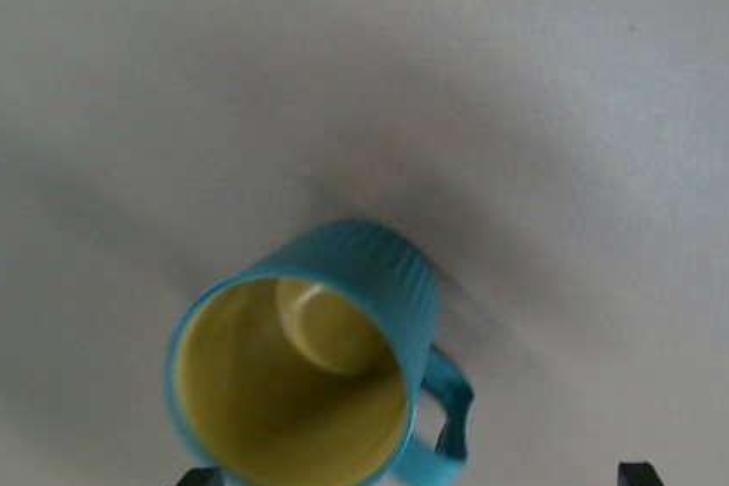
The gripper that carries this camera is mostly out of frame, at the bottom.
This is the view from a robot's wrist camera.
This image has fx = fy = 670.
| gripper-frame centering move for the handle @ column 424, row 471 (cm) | 0.4 to the left, 4.0 down |
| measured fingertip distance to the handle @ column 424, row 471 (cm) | 9.2 |
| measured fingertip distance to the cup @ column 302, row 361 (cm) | 15.0 |
